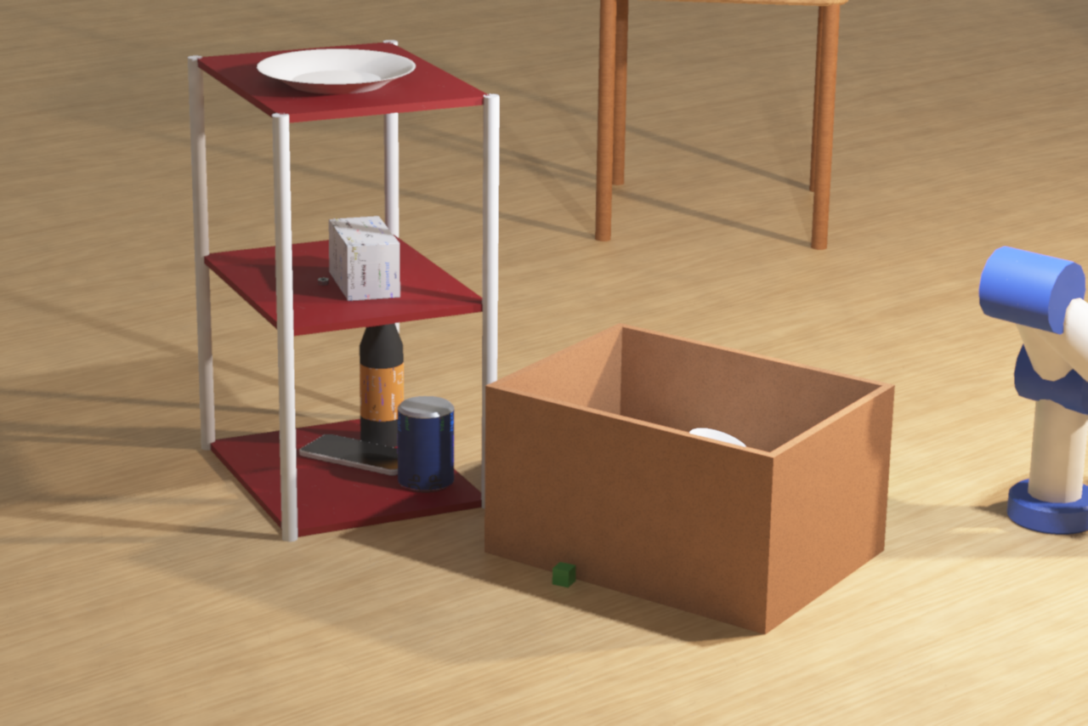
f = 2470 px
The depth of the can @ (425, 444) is 3.20 m.
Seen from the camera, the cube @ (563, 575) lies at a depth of 2.97 m.
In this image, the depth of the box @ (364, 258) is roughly 3.11 m.
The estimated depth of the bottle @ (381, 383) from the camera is 3.34 m.
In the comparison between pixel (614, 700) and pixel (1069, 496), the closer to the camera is pixel (614, 700).
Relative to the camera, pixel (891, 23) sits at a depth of 6.21 m.
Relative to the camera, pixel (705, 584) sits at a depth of 2.89 m.
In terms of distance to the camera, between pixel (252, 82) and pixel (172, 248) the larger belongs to pixel (172, 248).
